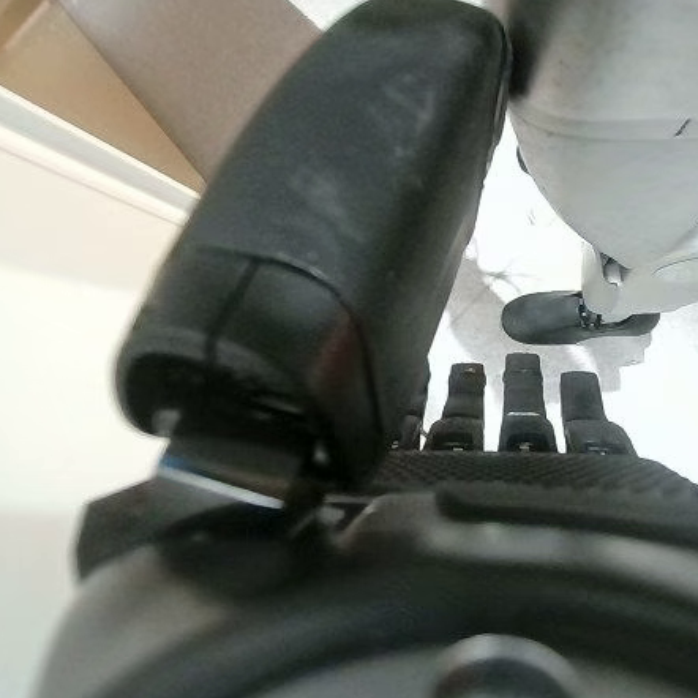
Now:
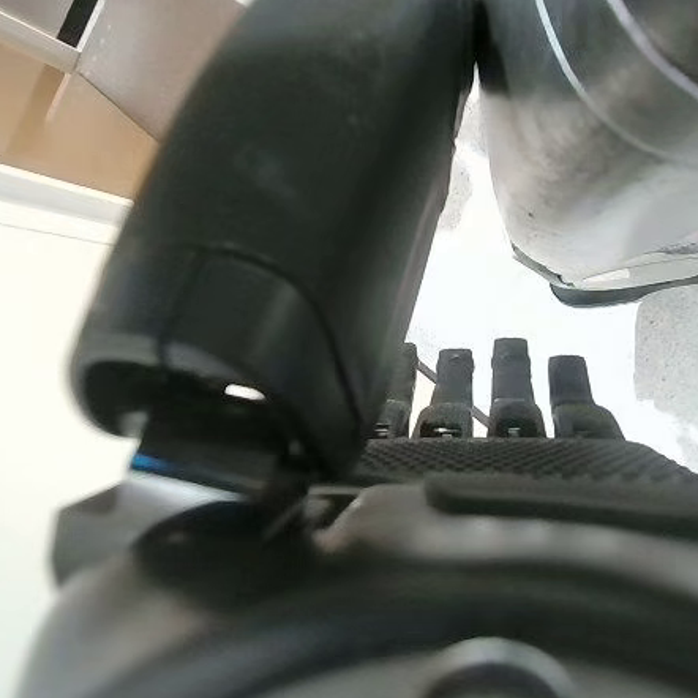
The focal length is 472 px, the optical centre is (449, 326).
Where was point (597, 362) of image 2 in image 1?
hidden
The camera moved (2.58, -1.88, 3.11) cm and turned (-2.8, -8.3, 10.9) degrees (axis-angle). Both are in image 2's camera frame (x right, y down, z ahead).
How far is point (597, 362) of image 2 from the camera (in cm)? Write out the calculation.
In image 1: hidden, so can't triangulate
Depth by eye ≈ 59.3 cm
